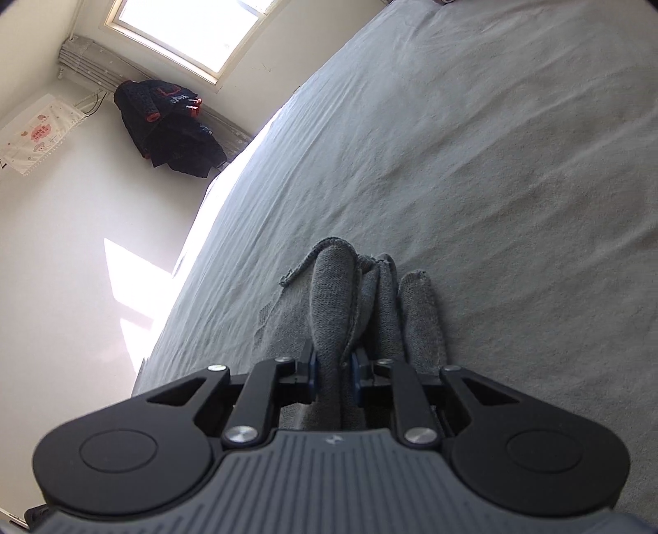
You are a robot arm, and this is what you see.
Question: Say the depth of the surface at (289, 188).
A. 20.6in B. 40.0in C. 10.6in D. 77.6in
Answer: A

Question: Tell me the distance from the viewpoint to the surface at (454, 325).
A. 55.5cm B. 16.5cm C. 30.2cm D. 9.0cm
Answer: B

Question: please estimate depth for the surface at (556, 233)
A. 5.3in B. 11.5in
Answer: A

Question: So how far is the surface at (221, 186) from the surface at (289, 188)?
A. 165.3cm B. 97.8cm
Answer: B

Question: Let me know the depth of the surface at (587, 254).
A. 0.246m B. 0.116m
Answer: B

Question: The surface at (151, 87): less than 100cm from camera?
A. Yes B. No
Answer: B

